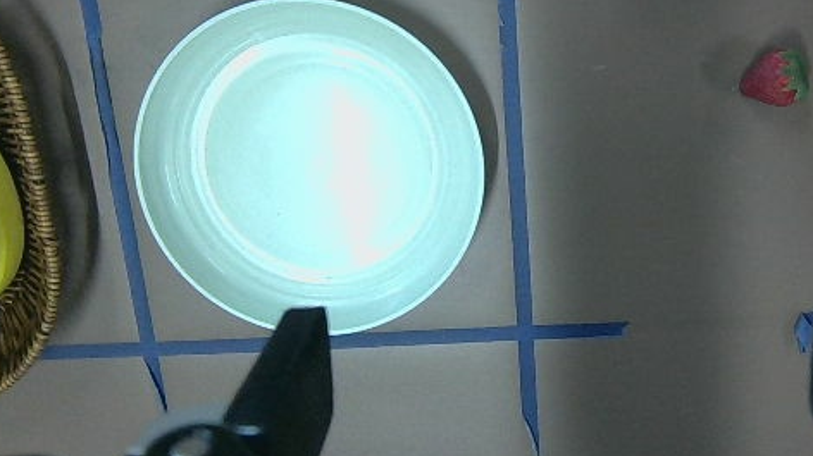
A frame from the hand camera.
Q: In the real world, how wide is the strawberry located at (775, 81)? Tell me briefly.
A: The span of the strawberry located at (775, 81) from edge to edge is 32 millimeters.
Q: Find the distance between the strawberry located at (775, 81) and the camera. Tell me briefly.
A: From where the picture was taken, the strawberry located at (775, 81) is about 427 millimeters away.
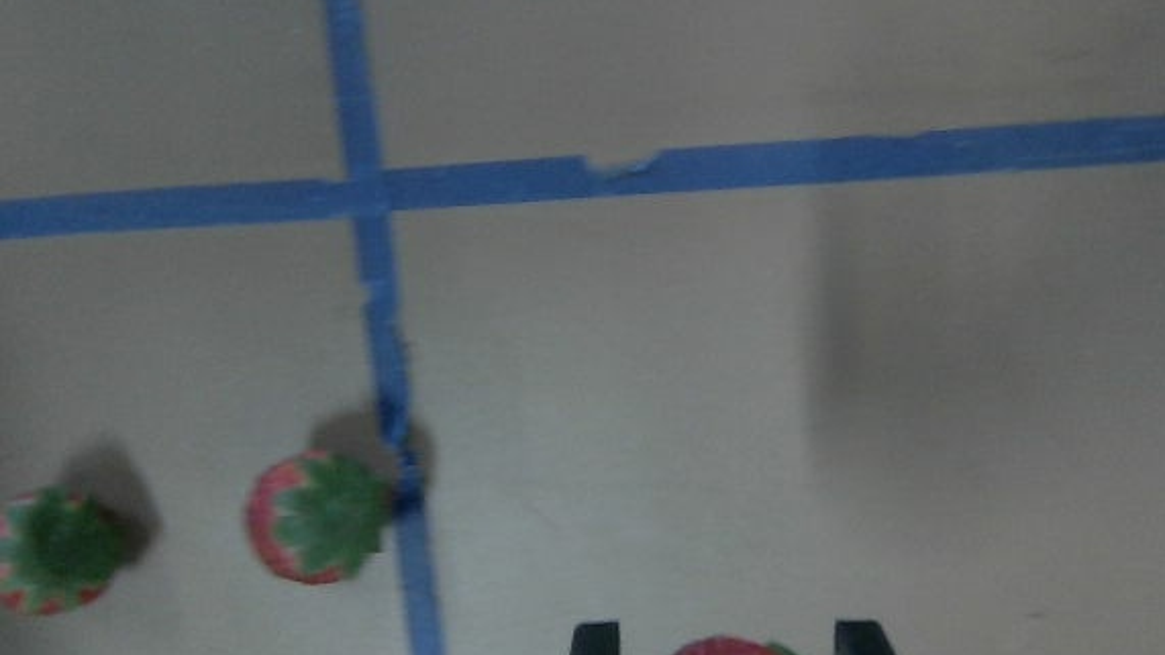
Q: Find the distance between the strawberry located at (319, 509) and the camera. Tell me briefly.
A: From where the picture was taken, the strawberry located at (319, 509) is about 211 millimeters away.
